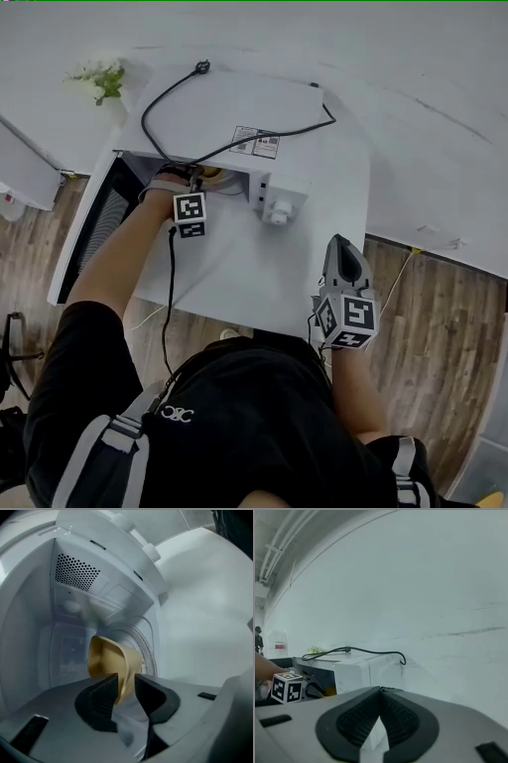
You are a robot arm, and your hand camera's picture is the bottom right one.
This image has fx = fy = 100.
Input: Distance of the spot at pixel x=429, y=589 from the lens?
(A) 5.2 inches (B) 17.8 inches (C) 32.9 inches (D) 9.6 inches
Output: B
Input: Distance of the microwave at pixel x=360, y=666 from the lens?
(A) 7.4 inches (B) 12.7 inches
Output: A
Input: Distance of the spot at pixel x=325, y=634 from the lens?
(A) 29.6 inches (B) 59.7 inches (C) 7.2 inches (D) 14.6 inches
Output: A
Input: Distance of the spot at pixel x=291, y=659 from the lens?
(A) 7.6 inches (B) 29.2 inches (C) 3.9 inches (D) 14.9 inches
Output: D
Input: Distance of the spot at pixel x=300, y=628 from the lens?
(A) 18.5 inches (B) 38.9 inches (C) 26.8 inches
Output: B
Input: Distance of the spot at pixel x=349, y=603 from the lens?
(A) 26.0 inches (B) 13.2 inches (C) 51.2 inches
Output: A
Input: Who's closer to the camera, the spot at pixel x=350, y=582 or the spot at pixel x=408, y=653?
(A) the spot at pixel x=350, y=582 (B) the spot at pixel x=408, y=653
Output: B
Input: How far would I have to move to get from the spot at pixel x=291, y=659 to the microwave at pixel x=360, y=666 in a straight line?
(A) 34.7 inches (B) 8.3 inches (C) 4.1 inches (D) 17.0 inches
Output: D
